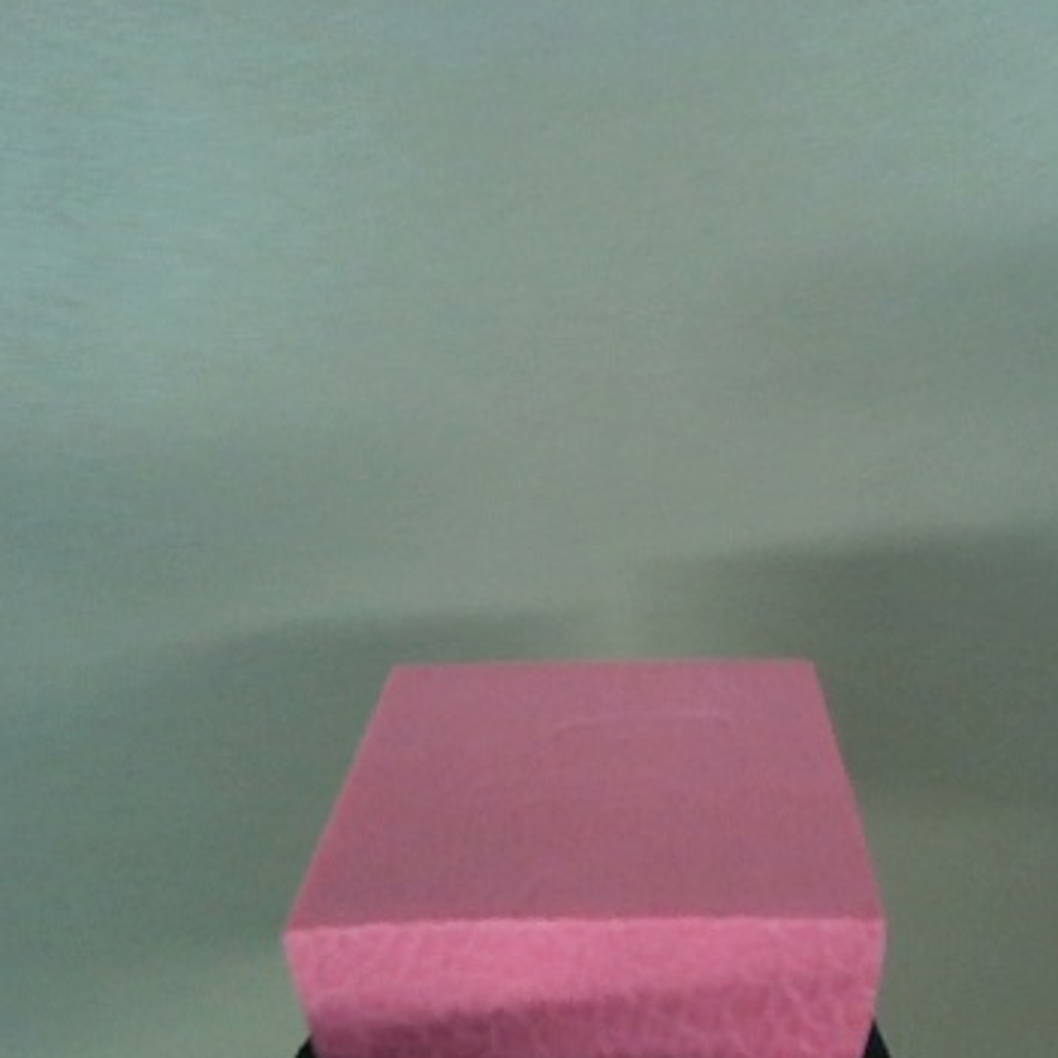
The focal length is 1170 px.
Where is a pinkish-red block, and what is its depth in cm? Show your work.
Position in the image: (589, 932)
Opposite edges: (300, 993), (876, 987)
Size in the image = sqrt((876 - 300)^2 + (993 - 987)^2) = 576 px
True size: about 5.8 cm
Distance from the camera = focal length * true size / size in the image = 1170 * 5.8 / 576 = 11.8 cm
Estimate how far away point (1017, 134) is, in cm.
23.7
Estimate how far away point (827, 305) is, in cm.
24.7
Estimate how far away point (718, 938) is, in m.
0.115
